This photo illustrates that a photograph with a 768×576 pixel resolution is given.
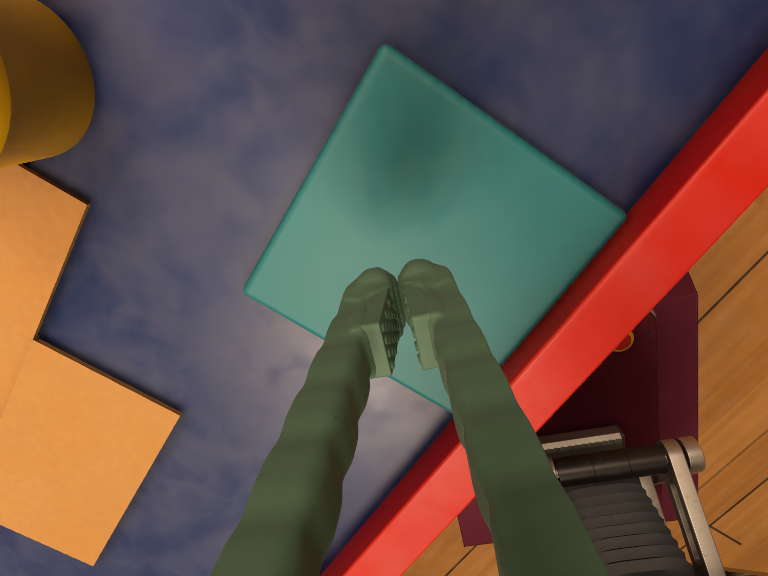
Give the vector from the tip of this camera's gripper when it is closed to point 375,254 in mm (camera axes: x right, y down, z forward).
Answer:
(-11, -20, 67)

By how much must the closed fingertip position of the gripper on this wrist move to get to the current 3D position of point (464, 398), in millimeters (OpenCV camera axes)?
(10, 19, -75)

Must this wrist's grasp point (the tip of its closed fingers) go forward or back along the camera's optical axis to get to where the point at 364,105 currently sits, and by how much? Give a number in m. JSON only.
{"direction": "forward", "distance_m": 0.042}

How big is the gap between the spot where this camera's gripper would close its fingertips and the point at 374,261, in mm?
72

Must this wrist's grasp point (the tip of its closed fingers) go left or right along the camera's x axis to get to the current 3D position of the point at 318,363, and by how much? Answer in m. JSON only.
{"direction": "left", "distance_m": 0.023}

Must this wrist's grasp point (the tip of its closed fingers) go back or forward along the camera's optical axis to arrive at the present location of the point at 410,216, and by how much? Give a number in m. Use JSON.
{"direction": "forward", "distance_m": 0.060}

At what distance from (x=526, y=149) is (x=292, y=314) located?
0.462ft

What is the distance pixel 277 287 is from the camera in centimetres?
24.9

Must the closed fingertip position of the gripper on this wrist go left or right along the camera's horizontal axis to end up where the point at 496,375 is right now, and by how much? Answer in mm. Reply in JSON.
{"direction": "right", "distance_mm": 17}

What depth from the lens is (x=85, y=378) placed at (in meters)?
0.277

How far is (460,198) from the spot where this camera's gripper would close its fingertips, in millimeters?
78

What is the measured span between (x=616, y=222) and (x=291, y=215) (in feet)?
0.510

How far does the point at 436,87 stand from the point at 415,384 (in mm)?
151

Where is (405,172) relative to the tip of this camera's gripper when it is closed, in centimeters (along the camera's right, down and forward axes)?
(0.4, -5.8, 5.2)

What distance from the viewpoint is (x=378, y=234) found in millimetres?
237

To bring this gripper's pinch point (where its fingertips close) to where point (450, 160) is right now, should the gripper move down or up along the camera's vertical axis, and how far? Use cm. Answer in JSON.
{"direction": "up", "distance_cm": 6.2}

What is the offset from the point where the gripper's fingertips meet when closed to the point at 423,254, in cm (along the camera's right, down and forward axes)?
(1.3, -2.0, 6.6)

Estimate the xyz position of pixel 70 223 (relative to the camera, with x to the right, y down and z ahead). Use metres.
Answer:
(-0.158, -0.032, 0.244)

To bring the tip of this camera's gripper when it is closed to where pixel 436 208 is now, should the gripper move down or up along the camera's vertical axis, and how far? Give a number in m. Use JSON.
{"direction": "up", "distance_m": 0.042}

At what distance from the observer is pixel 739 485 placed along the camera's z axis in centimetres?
128.9
